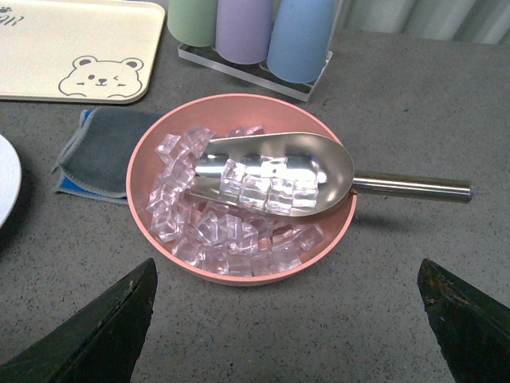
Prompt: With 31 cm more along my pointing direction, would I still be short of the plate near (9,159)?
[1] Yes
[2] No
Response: 2

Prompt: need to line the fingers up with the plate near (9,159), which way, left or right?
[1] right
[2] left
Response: 2

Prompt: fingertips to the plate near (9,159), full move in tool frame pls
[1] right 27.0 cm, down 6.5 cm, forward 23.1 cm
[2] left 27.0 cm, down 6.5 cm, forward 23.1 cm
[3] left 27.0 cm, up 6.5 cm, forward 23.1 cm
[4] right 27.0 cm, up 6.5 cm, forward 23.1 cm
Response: 2

